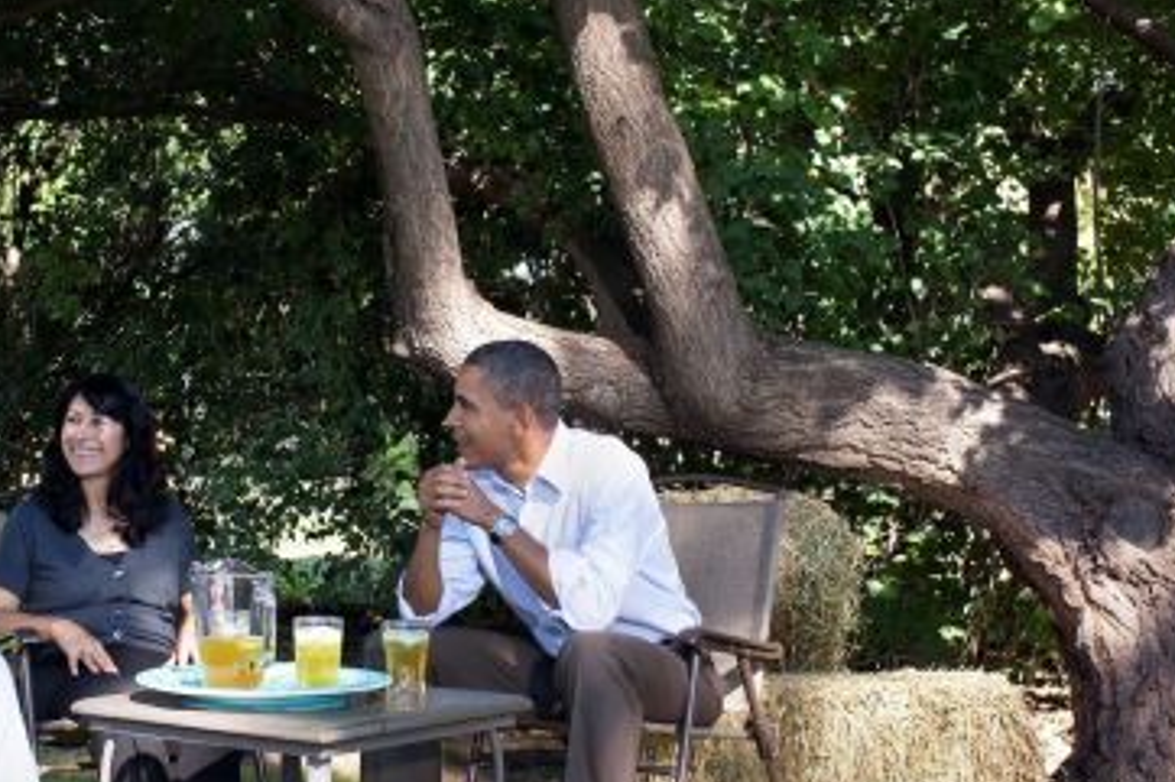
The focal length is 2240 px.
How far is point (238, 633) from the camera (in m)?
4.094
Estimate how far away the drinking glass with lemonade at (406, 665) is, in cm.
415.2
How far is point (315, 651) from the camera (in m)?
4.125
